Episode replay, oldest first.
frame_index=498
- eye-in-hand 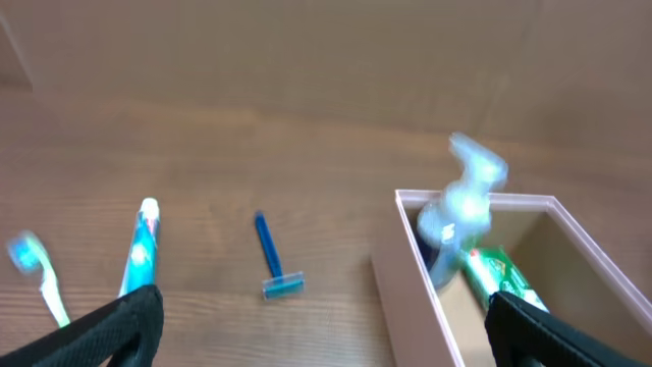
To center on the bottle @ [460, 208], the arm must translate right.
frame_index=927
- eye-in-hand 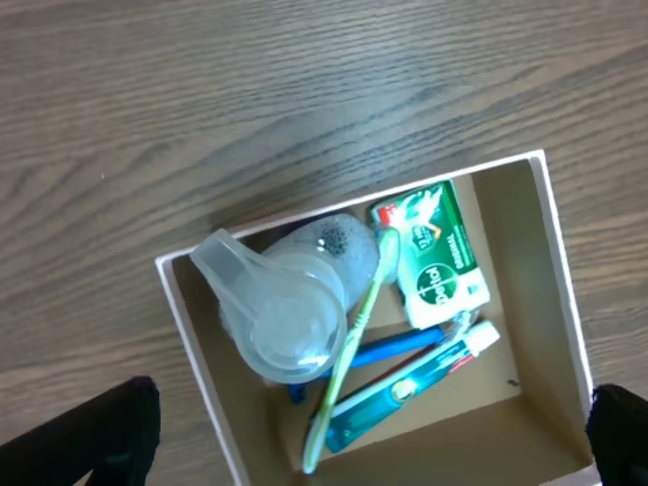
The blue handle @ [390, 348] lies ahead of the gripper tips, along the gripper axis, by 0.171 metres.
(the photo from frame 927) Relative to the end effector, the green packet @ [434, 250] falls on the right.
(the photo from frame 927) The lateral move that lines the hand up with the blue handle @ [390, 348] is 0.009 metres right.
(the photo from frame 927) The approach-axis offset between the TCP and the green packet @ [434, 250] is 0.182 metres.
